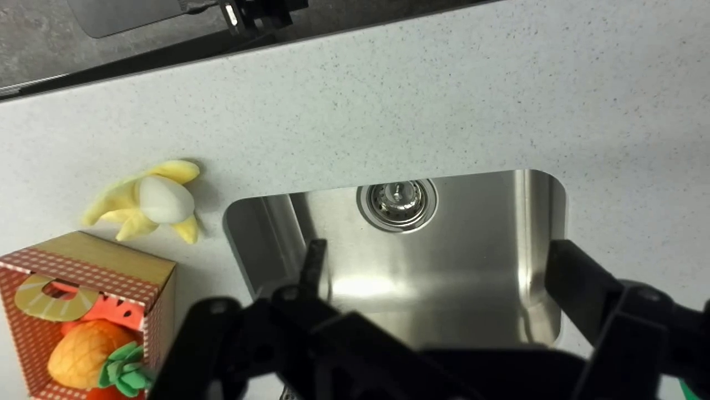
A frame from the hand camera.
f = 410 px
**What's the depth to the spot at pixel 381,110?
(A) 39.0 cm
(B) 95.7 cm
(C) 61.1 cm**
(A)

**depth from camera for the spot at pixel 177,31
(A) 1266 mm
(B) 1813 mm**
(A)

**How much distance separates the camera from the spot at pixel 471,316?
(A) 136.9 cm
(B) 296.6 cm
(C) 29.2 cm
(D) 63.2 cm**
(D)

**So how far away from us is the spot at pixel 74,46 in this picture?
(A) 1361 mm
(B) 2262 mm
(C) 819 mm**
(A)

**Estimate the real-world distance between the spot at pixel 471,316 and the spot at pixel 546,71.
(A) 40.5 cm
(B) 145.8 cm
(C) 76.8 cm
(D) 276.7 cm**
(A)

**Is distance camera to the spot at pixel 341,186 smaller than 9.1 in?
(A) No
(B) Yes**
(A)

